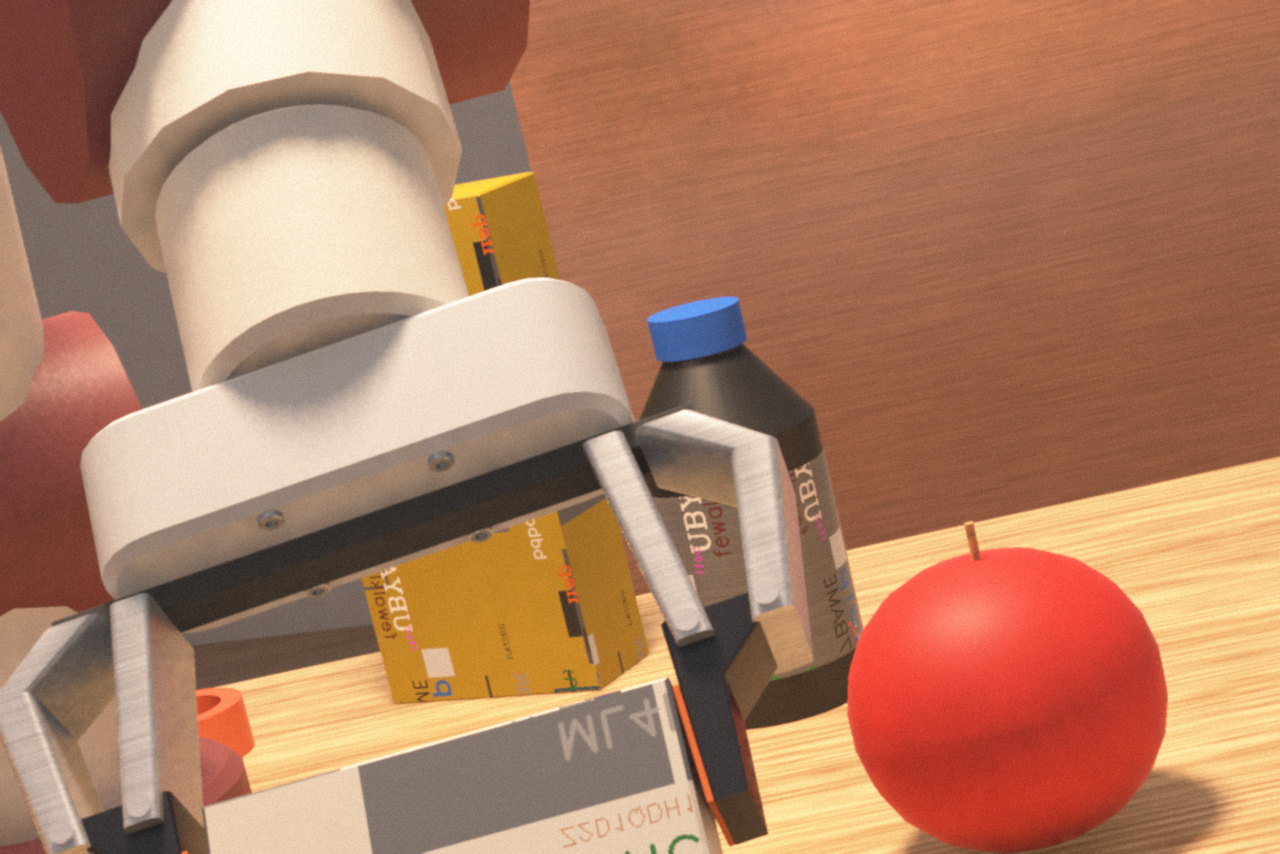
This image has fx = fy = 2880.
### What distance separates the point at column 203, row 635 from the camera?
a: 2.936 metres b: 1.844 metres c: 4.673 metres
c

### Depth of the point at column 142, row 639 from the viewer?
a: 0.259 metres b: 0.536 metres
b

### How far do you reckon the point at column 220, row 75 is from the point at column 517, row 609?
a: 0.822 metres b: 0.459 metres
b

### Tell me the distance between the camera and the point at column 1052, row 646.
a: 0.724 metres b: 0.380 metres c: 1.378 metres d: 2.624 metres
a

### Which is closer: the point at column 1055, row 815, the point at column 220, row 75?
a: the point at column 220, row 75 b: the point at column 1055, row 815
a

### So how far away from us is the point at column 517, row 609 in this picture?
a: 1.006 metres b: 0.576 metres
a

